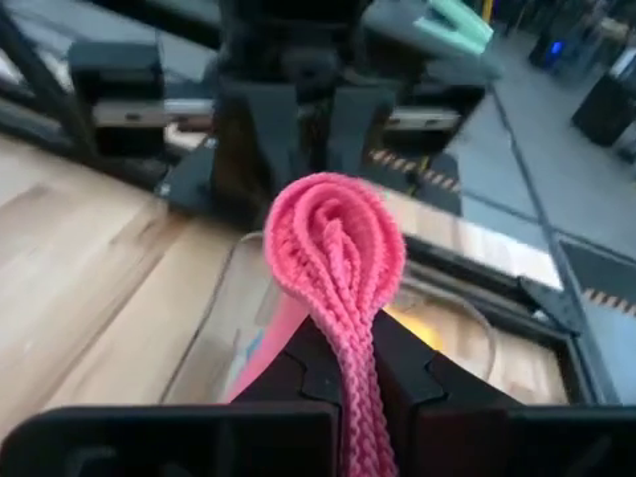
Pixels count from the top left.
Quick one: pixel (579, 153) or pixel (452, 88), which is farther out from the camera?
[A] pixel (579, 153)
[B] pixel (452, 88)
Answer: [A] pixel (579, 153)
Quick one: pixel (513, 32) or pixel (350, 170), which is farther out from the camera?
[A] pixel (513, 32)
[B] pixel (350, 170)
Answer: [A] pixel (513, 32)
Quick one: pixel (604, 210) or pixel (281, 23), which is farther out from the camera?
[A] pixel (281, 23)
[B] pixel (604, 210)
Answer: [B] pixel (604, 210)
